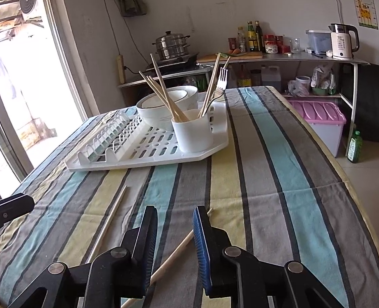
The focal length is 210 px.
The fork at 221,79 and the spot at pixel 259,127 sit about six inches from each other.
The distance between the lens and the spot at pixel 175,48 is fifty-five inches.
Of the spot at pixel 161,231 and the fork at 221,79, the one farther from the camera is the fork at 221,79.
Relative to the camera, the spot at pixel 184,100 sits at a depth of seventeen inches.
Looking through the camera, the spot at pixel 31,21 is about fifty-nine inches away.
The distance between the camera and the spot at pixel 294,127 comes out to sixteen inches.
